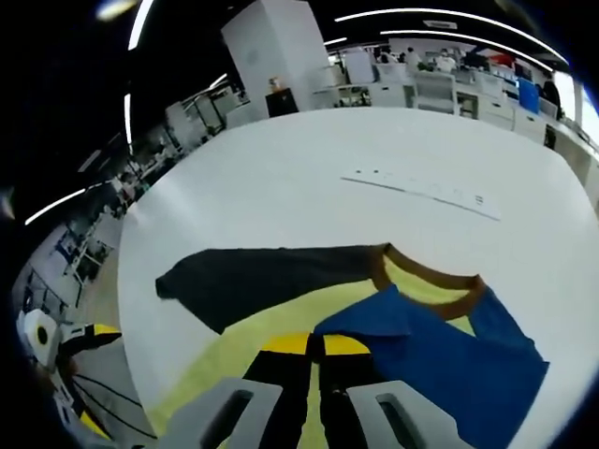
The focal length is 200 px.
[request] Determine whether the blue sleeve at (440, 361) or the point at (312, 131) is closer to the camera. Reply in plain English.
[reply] The blue sleeve at (440, 361) is closer.
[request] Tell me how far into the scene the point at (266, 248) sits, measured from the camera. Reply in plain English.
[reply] 0.299 m or so.
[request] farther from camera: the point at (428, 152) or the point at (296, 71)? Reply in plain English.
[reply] Probably the point at (296, 71).
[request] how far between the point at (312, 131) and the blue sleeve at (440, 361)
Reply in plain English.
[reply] ~0.730 m
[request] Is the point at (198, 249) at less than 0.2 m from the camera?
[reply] Nope
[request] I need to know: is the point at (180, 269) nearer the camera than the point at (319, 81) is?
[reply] Yep
